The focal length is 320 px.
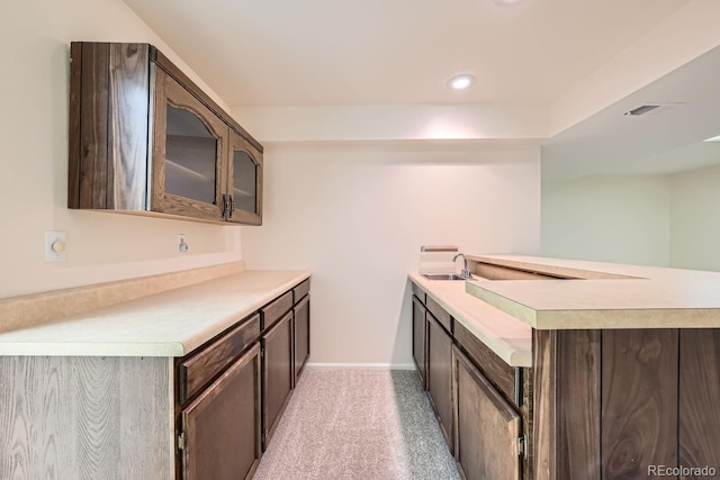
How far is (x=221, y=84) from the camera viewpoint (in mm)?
2279

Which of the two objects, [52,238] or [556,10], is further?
[556,10]

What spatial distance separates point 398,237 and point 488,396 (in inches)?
72.3

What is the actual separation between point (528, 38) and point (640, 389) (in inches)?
69.0

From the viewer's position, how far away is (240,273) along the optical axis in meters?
2.61

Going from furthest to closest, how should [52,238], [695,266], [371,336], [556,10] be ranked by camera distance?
[695,266] → [371,336] → [556,10] → [52,238]

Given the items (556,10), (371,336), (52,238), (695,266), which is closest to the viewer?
(52,238)

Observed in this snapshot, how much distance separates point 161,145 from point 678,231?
645 centimetres

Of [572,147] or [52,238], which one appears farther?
[572,147]

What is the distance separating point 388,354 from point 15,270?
2.42 m

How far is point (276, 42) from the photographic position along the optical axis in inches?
69.4

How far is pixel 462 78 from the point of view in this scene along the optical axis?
2158mm

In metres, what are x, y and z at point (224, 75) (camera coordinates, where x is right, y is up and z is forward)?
(-0.92, 1.12, 2.15)

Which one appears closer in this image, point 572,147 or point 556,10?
point 556,10

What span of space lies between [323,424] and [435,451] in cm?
67

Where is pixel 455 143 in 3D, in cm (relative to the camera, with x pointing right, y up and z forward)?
(81, 82, 268)

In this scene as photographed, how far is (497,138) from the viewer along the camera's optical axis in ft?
8.44

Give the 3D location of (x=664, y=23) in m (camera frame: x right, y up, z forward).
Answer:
(1.51, 1.08, 1.57)

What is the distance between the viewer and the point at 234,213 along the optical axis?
2.00 m

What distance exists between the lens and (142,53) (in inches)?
47.7

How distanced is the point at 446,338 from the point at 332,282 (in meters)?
1.40

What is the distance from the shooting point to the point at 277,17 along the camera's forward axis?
61.8 inches

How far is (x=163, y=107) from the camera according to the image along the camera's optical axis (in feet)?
4.21
